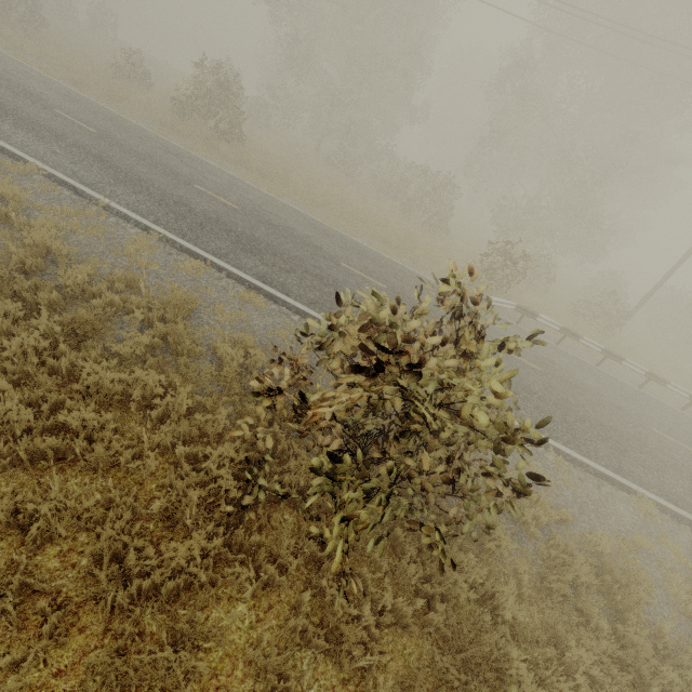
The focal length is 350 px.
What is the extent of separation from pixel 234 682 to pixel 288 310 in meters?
6.76

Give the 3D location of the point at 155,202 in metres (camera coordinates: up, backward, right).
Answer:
(4.13, -9.98, -5.51)

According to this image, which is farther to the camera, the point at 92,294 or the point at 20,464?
the point at 92,294

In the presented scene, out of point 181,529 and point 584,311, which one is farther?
point 584,311

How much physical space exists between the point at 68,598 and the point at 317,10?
32.0 m

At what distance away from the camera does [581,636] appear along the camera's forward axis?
493 centimetres

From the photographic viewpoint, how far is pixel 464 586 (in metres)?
4.57

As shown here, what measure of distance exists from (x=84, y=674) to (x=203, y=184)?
43.2 ft

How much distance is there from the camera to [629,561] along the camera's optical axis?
6.52m

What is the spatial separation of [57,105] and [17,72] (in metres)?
3.54

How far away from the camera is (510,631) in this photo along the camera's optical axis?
4930 mm

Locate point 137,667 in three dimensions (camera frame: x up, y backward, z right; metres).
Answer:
(-2.91, -3.13, -1.88)

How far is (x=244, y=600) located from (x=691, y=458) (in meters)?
13.8

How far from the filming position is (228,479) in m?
4.62

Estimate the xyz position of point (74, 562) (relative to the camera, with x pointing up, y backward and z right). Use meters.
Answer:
(-2.30, -3.67, -2.89)

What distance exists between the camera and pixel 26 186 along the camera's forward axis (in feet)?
27.7

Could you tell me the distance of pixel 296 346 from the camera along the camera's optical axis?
25.5 ft

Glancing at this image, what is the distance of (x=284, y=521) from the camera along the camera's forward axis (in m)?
4.87

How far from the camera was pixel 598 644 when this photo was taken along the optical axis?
490 cm

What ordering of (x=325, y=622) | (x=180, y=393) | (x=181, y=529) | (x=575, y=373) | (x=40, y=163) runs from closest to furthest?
(x=325, y=622)
(x=181, y=529)
(x=180, y=393)
(x=40, y=163)
(x=575, y=373)

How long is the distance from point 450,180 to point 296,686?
77.2 ft

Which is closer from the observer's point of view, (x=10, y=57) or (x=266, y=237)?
(x=266, y=237)

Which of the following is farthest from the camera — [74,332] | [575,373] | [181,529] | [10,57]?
[10,57]
